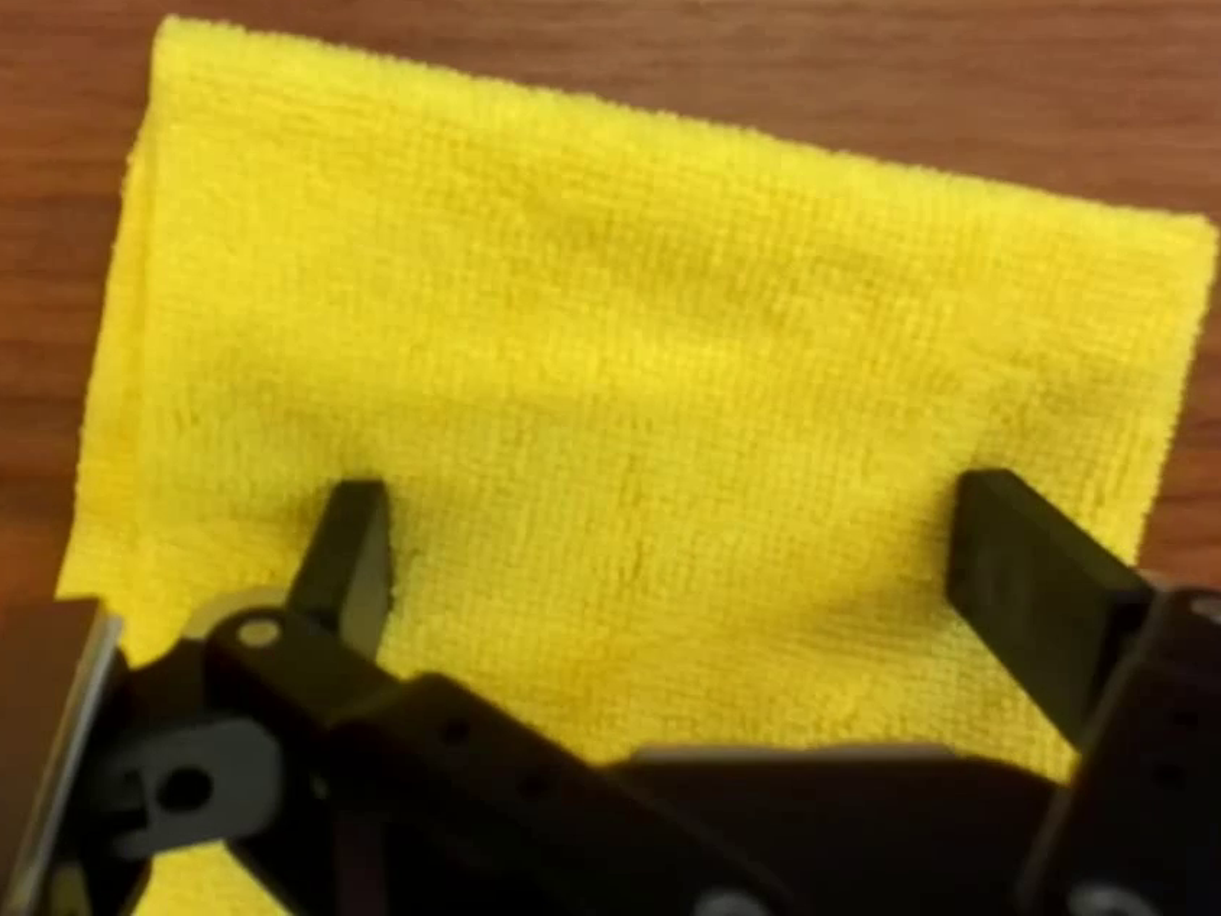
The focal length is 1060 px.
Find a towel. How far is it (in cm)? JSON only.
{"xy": [669, 339], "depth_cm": 15.4}
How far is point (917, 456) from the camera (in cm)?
15.7
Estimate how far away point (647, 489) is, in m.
0.16
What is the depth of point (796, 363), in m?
0.15
